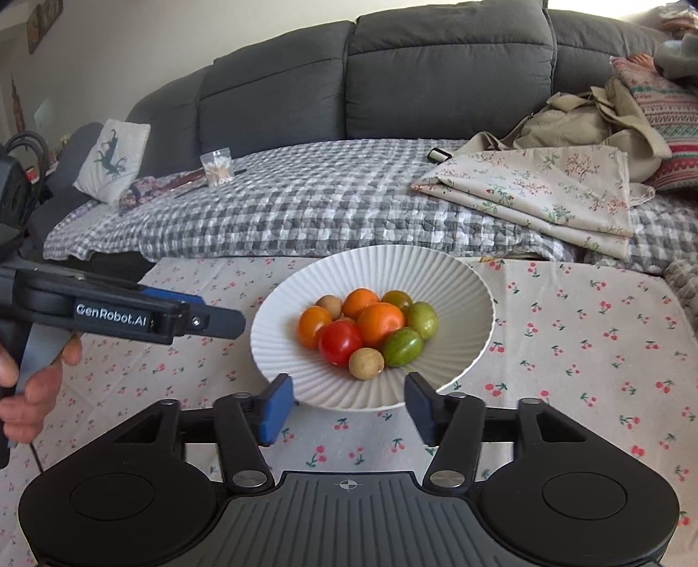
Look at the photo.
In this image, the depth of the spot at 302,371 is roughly 10.4 inches.
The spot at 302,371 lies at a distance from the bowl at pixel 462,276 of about 6.7 inches.
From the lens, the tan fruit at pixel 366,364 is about 9.7 inches away.
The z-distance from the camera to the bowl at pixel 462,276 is 12.1 inches.
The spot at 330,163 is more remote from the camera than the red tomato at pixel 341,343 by 16.3 inches.
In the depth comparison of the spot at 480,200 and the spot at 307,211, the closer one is the spot at 480,200.
